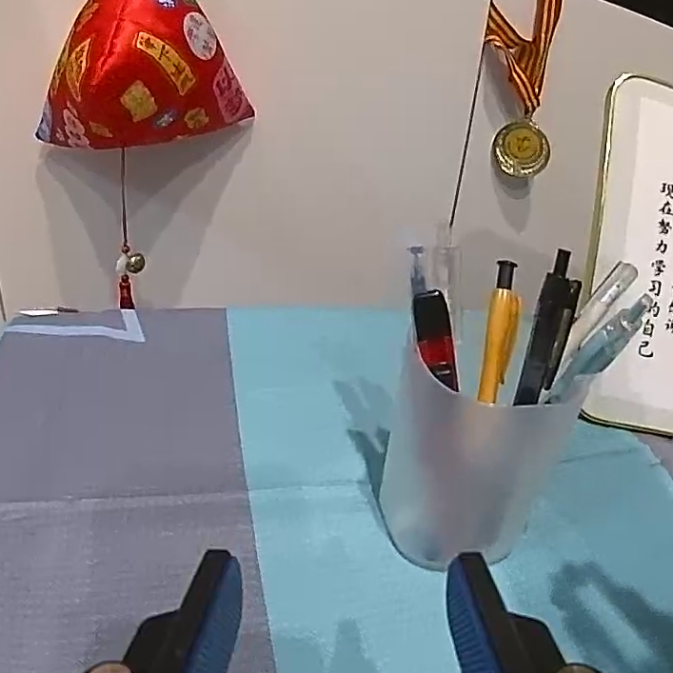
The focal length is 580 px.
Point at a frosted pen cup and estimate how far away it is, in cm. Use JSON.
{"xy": [467, 465], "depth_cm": 21.9}
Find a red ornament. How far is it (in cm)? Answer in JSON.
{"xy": [145, 70], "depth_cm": 35.5}
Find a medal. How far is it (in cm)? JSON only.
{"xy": [520, 148], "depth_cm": 56.7}
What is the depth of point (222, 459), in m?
0.296
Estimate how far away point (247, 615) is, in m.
0.226
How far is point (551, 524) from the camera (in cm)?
28.8
